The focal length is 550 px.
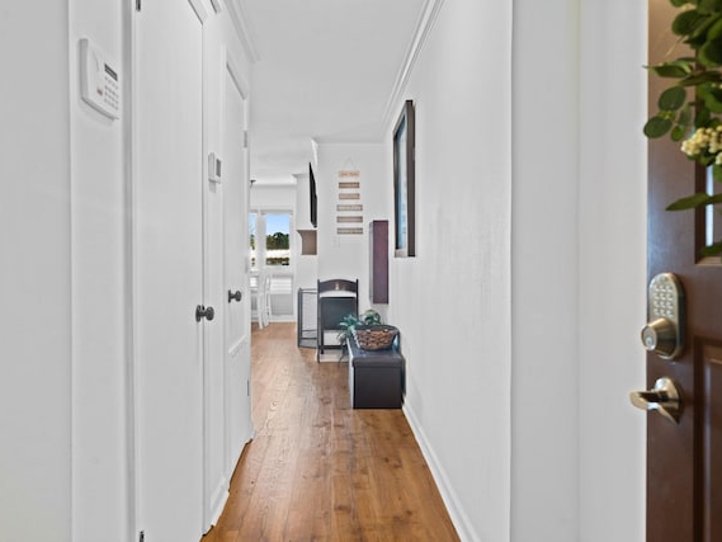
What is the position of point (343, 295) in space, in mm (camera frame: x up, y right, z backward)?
(-286, -212, -6513)

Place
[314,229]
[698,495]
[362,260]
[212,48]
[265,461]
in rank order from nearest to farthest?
1. [698,495]
2. [212,48]
3. [265,461]
4. [362,260]
5. [314,229]

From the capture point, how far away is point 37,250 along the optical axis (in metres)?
0.91

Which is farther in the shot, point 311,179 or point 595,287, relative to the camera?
point 311,179

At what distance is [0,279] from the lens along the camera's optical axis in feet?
2.67

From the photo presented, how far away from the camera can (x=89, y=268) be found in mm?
1129

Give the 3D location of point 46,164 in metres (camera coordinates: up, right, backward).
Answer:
(0.18, -0.55, -0.94)

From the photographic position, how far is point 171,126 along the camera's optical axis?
5.88 ft

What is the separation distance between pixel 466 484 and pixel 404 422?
1722 millimetres

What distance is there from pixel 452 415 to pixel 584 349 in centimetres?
110

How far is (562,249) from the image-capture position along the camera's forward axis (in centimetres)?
163

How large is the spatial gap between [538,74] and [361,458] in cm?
239

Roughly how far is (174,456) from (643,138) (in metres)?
1.67

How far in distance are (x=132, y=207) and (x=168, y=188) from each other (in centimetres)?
40

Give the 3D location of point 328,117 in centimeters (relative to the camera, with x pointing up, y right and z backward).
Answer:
(150, -32, -537)

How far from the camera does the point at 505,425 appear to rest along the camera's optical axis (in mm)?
1720

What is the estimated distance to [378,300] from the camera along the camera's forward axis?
5.84 metres

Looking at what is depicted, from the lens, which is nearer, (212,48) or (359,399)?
(212,48)

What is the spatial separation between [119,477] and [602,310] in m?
1.31

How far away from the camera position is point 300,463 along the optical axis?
10.3ft

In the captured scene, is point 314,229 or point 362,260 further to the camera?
point 314,229

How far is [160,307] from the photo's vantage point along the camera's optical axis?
5.47 ft

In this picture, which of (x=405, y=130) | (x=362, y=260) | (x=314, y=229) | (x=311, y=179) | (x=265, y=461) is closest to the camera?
(x=265, y=461)
